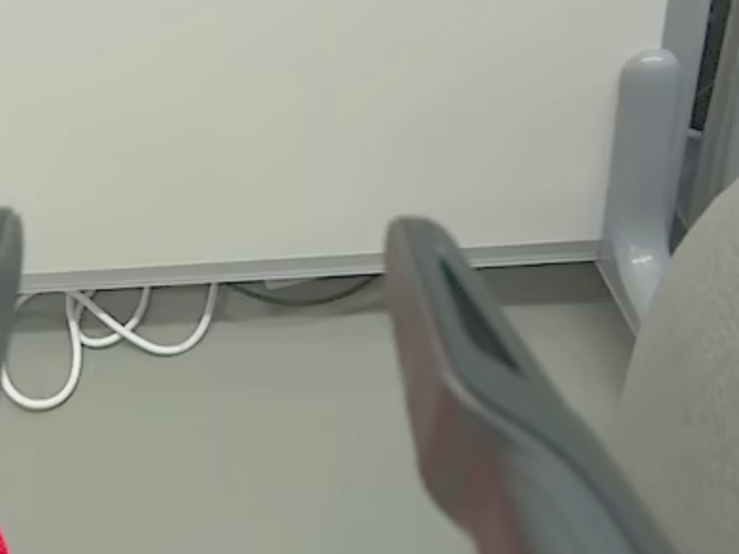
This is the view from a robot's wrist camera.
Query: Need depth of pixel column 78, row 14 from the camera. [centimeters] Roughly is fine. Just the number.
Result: 61
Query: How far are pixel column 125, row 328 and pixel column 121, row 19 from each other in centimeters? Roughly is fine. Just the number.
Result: 30
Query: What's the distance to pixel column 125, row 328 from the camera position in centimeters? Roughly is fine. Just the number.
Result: 80
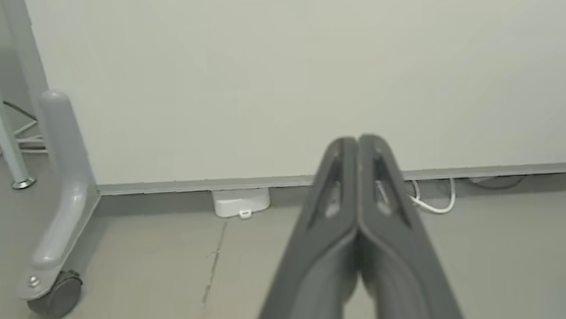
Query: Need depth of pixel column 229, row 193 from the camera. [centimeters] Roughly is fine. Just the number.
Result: 86
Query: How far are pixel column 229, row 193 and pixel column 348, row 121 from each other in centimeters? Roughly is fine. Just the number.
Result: 24
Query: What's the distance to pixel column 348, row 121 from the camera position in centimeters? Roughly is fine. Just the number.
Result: 76
